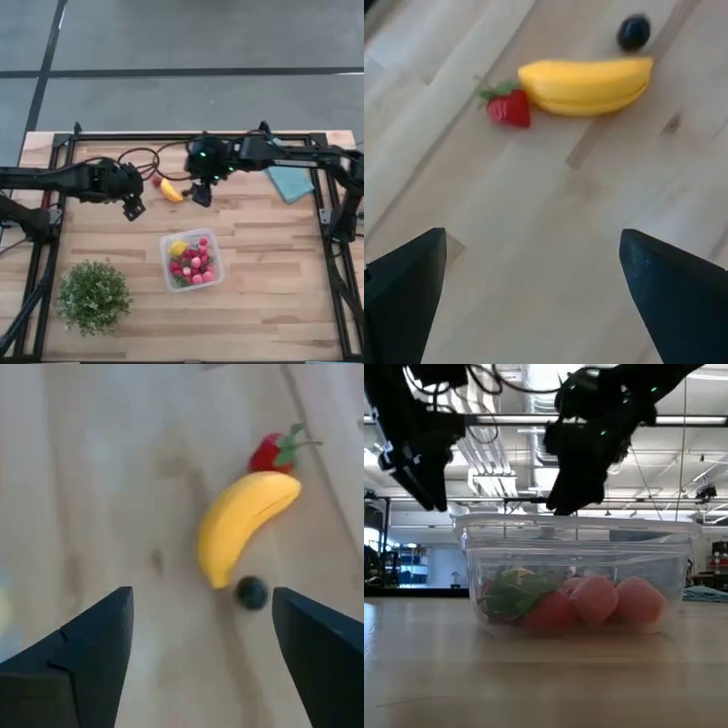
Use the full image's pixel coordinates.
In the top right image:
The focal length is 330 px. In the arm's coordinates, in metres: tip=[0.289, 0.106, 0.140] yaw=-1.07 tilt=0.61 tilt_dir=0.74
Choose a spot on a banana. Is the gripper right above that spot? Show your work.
Banana: pixel (588, 83)
Going straight down, the gripper lands at: (549, 254)
Offset right in the picture: about 0.032 m
Offset up in the picture: about 0.111 m
Picture right, in the arm's axes = (cos(yaw), sin(yaw)) = (cos(-1.07), sin(-1.07)) = (0.480, -0.877)
Picture up, in the arm's axes = (-sin(yaw), cos(yaw)) = (0.877, 0.480)
Move = offset right * picture right + offset up * picture up = 0.032 * (0.480, -0.877) + 0.111 * (0.877, 0.480) = (0.113, 0.025) m
New position = tip + move = (0.289, 0.106) + (0.113, 0.025) = (0.402, 0.131) m
Length of the move = sqrt(0.113^2 + 0.025^2) = 0.116 m
Lined up (within 0.02 m)? 0.116 >= 0.02, so no
